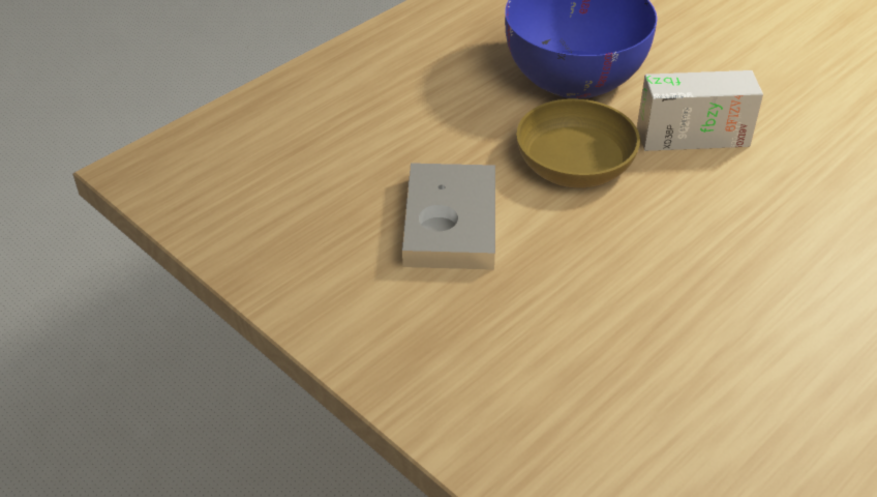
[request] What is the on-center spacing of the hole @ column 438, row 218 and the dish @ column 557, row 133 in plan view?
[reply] ~0.167 m
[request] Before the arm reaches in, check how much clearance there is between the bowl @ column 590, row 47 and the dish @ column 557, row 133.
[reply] ~0.012 m
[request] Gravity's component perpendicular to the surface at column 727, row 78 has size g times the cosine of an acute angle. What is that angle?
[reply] ~0 deg
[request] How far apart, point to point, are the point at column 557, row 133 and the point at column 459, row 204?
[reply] ~0.156 m
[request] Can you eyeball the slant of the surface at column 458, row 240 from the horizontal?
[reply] ~0 deg
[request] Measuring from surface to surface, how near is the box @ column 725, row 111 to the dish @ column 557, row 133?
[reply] ~0.010 m
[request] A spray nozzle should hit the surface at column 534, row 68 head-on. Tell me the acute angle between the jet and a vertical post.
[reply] ~75 deg
